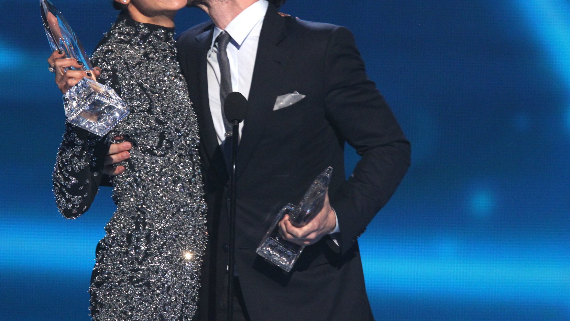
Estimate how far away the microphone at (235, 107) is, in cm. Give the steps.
Opposite edges: (233, 91), (232, 123)
True size across the line of sight ~ 7.2 cm
Size in the image = sqrt((233 - 232)**2 + (123 - 91)**2) = 32 px
Focal length ~ 8950 px
Depth = focal length * true size / size in the image = 8950 * 7.2 / 32 = 2013.8 cm
